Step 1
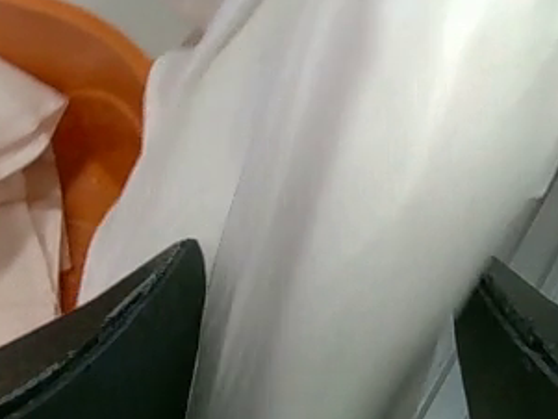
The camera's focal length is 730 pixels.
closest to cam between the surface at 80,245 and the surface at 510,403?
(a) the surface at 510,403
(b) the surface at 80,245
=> a
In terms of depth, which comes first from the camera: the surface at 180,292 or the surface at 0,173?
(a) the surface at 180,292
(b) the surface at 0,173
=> a
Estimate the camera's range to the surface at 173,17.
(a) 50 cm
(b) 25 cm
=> a
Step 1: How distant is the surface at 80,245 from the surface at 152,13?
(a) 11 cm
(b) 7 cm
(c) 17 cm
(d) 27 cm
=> c
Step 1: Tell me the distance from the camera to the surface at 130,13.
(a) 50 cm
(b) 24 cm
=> a
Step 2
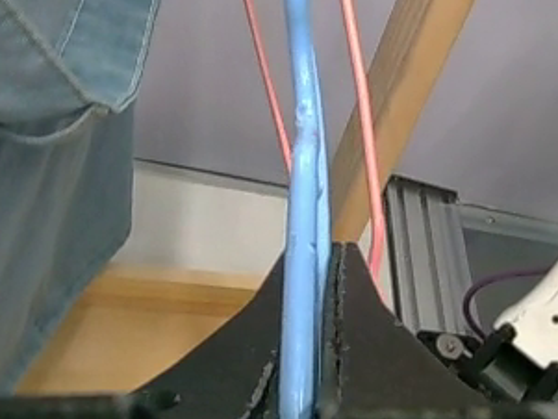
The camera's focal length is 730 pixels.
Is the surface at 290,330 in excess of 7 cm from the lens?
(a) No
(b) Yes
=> b
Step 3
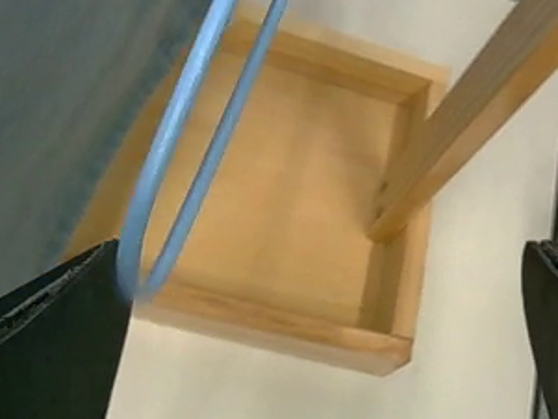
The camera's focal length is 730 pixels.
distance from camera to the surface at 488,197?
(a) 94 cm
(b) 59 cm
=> b
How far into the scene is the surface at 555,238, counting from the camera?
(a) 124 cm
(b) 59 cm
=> b
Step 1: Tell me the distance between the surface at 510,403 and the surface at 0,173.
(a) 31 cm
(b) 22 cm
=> a
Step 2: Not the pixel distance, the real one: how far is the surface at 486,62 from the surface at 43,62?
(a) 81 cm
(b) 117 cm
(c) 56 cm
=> c
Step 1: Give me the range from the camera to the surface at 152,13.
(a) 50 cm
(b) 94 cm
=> a
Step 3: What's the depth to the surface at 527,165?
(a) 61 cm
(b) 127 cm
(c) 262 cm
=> a
